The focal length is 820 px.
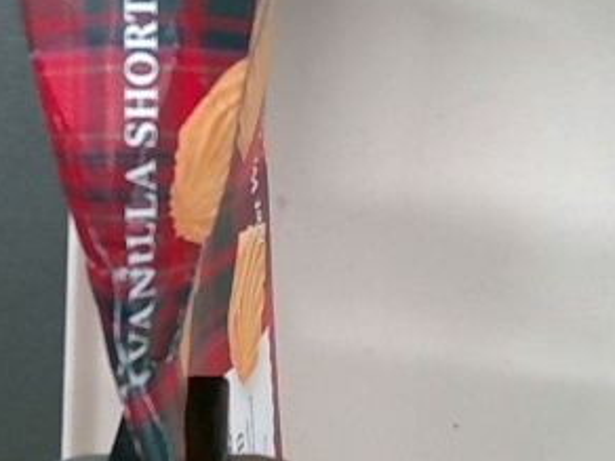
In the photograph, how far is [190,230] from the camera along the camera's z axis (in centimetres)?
11.3

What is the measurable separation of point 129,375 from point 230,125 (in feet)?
0.122

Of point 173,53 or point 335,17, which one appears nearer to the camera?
point 173,53

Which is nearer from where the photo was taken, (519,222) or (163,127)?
(163,127)

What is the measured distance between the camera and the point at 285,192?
10.82 inches

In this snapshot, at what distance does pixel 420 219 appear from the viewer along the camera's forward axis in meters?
0.283

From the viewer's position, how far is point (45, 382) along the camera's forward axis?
280mm

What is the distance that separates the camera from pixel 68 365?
278mm

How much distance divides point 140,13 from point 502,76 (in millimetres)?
195

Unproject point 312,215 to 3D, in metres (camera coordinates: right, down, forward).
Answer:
(0.001, -0.005, 0.278)

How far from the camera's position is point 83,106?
0.348ft

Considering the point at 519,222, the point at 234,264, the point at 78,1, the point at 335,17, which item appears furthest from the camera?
the point at 519,222

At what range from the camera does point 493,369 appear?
0.970 ft

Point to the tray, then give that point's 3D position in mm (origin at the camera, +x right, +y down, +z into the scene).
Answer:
[565,163], at (87, -24, 286)

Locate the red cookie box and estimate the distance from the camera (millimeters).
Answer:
(152,38), 105 millimeters

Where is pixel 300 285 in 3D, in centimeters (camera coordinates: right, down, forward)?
(-0.3, 1.8, 28.1)

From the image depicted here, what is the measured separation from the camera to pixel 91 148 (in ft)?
0.350

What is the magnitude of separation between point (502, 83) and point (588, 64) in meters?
0.030

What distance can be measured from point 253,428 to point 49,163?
12.4 centimetres
